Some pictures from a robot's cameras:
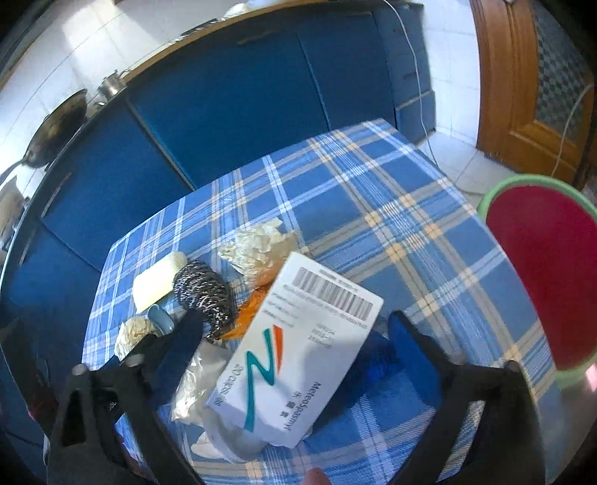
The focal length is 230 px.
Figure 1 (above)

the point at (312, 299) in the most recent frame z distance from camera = 97 millimeters
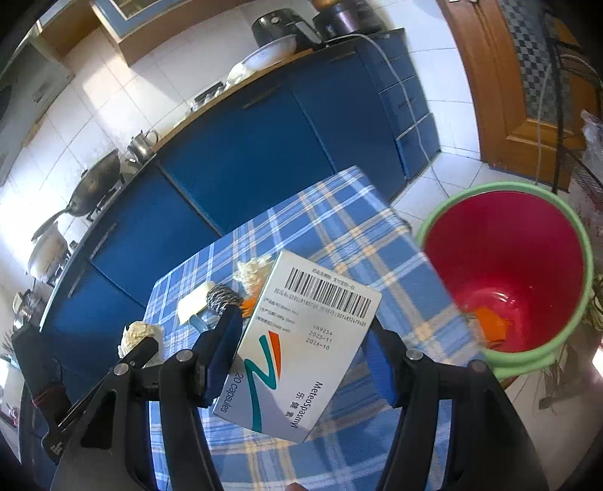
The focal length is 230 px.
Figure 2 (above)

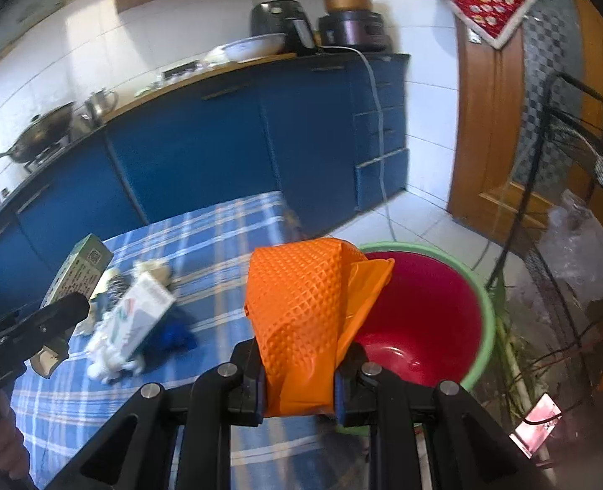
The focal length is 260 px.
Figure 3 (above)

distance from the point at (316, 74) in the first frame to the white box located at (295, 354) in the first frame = 722 millimeters
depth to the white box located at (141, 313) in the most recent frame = 222 millimeters
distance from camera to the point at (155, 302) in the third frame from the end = 211 millimeters
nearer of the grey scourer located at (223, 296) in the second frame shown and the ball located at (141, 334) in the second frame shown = the ball
